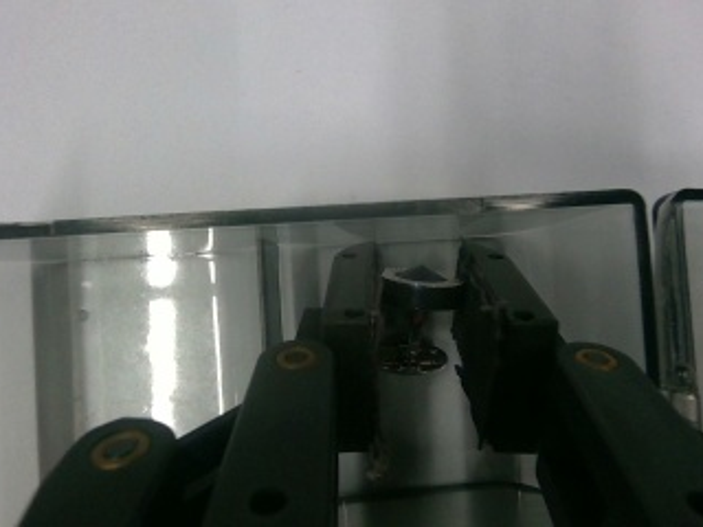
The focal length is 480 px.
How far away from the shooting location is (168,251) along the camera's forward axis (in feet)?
0.359

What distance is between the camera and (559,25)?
117 millimetres

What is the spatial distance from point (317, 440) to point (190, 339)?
0.069 metres

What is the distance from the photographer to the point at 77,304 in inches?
4.32

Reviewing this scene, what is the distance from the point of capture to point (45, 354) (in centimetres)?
10.9

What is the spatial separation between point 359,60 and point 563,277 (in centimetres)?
7.2

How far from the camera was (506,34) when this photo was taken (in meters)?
0.117

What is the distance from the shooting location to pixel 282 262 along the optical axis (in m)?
0.111

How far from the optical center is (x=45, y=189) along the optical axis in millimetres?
112

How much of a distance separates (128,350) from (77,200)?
1.43 inches

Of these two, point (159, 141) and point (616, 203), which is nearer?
point (616, 203)

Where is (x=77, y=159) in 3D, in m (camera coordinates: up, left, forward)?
(0.024, 0.063, 0.112)

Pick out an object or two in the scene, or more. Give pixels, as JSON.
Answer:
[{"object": "small metal ring", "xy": [418, 288]}]

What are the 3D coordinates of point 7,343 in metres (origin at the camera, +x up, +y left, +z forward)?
(-0.018, 0.077, 0.110)

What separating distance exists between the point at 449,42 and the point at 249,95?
0.165ft

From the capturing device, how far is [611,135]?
117 mm

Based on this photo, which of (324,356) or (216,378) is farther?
(216,378)
